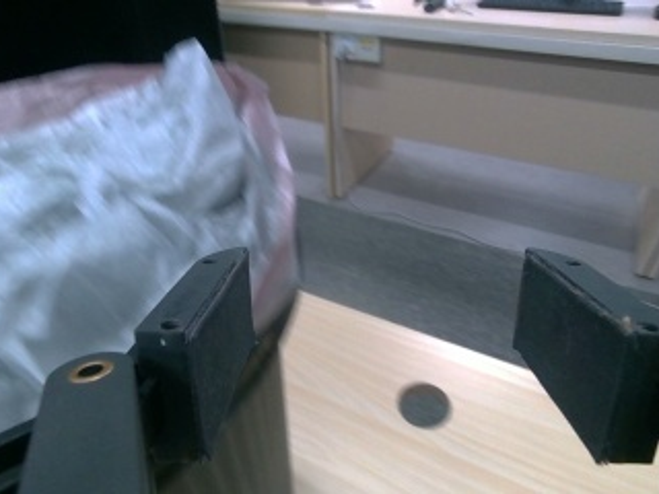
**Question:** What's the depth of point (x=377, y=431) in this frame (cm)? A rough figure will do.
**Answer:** 40

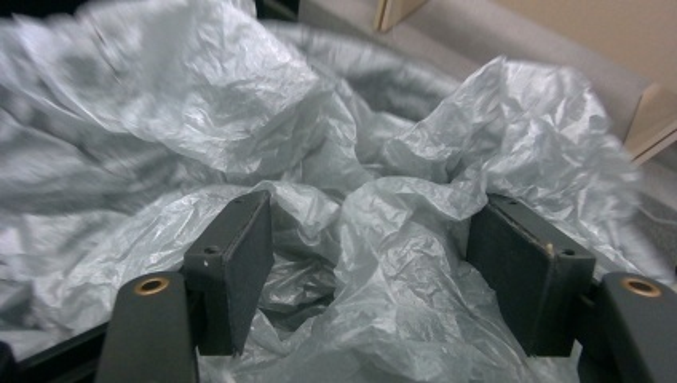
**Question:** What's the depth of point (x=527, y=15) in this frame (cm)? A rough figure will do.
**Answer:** 125

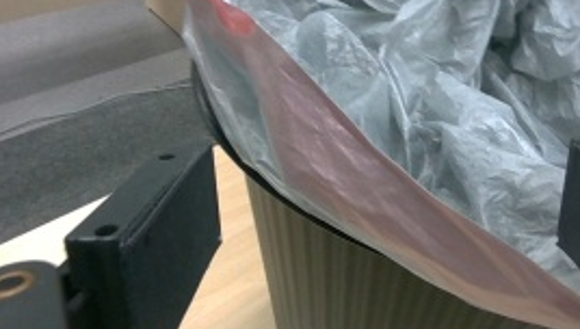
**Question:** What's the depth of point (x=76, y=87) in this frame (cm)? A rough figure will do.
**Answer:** 175

